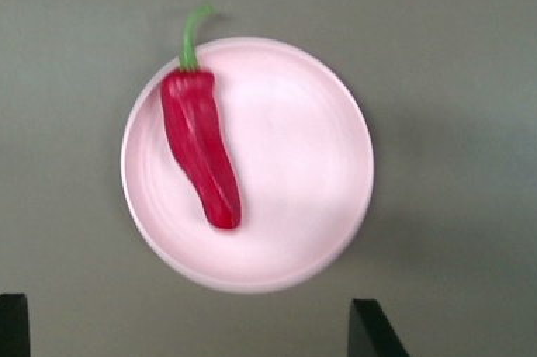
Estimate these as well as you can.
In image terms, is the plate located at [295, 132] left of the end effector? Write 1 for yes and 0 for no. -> 0
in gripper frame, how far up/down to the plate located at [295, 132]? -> up 3.0 centimeters
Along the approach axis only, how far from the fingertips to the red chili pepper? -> about 25.3 centimeters
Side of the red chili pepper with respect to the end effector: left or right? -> left
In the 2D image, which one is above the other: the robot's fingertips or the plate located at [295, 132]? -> the plate located at [295, 132]
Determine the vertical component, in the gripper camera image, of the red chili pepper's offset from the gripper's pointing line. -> up 6.5 centimeters
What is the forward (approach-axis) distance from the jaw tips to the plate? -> about 28.4 centimeters
